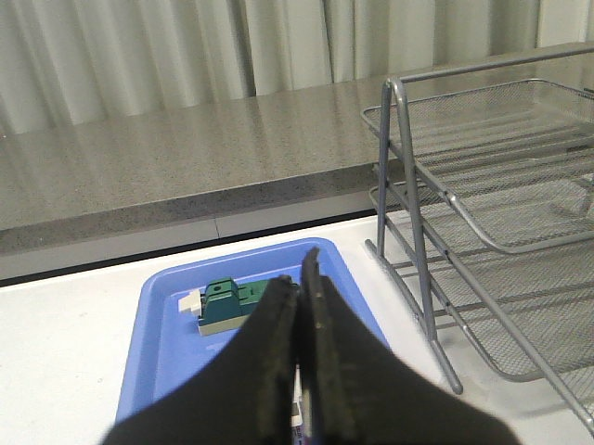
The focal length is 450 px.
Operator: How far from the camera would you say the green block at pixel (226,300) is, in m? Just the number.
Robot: 0.526
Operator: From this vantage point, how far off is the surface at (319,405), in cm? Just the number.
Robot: 7.4
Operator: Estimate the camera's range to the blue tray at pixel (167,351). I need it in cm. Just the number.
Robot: 52.2
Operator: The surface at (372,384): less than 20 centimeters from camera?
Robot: yes
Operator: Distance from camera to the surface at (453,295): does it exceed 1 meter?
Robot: no
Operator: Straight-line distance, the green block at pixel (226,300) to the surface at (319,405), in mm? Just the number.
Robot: 467
